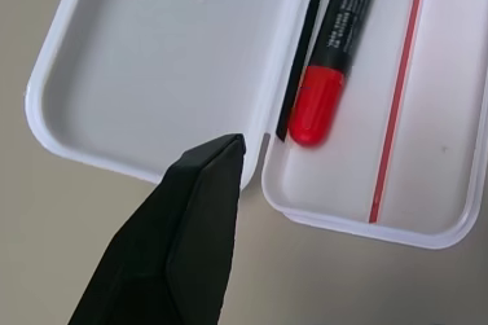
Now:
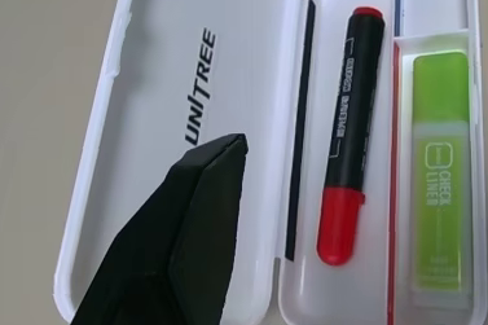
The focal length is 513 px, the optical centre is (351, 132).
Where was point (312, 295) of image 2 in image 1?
[297, 179]
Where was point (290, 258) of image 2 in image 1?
[281, 135]
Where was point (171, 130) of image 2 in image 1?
out of view
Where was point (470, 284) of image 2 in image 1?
[464, 187]
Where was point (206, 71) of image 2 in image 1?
out of view
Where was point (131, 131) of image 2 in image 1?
out of view
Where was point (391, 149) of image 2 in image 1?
[405, 43]
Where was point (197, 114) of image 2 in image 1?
out of view
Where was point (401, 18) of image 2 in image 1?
out of view
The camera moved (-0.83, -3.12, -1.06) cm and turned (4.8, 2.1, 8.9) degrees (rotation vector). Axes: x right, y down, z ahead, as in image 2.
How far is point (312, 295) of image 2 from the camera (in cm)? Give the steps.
Match in image 1: (297, 179)
Lens distortion: small
Corrected for the turn = (297, 179) rotated by (-4.8, -2.1, -8.9) degrees = (289, 232)
Disparity in y = 232 - 295 = -63 px
Pixels from centre = 232 - 132 = 100 px
Depth = (focal length · move down - pixels from centre · move ahead) / disparity = (513 · (-3.12) - 100 · (-1.06)) / (-63) = (-1600.56 - (-106)) / (-63) = -1494.56 / (-63) = 23.7 cm
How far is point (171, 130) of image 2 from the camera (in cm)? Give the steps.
Match in image 1: out of view, so can't triangulate
Depth by eye ≈ 20.2 cm
